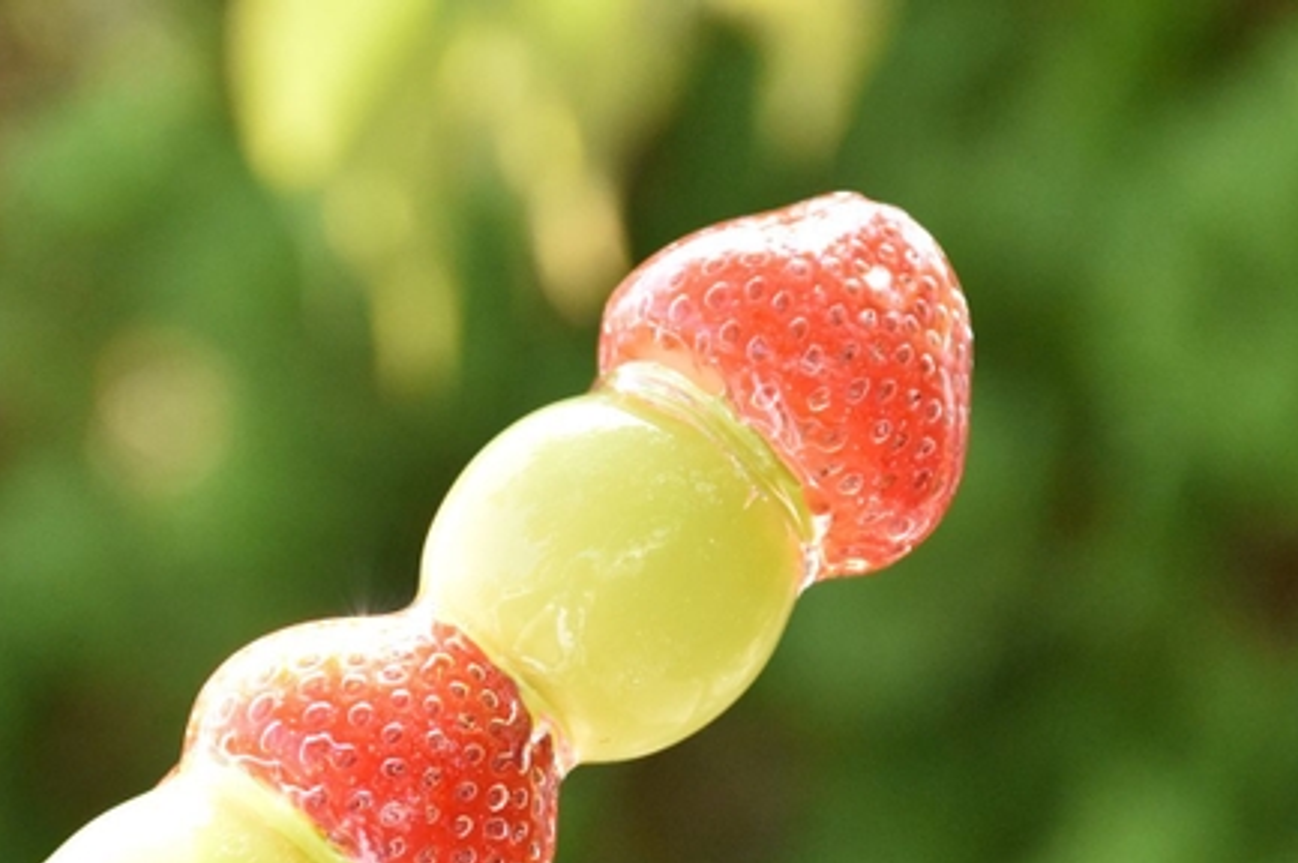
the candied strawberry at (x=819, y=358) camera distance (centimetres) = 27.1
